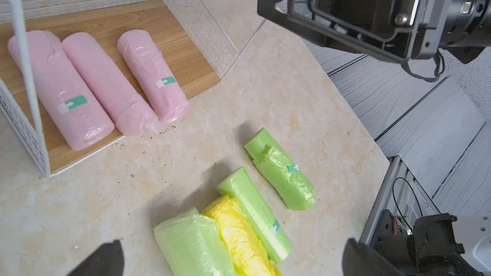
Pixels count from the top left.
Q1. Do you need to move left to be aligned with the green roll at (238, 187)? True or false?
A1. False.

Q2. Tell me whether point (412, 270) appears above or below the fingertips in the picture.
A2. Below.

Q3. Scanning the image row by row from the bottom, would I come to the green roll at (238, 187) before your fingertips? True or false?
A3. False.

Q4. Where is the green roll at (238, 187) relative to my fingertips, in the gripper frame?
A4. Right 1.7 cm, down 15.4 cm, forward 19.8 cm.

